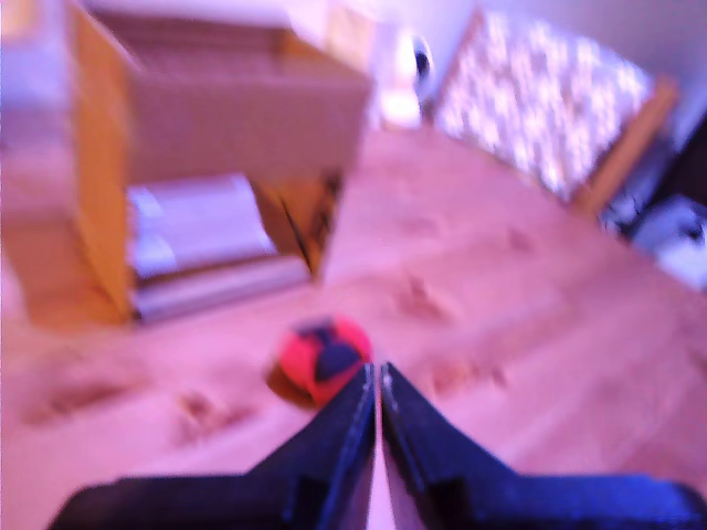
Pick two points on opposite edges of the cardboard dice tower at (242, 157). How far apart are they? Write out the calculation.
Physical size ~ 17.8 cm
Edges: (77, 162), (357, 154)
Size in the image = sqrt((357 - 77)**2 + (162 - 154)**2) = 280 px
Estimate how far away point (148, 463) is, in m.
0.242
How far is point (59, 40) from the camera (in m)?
0.523
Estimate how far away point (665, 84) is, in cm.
60.5
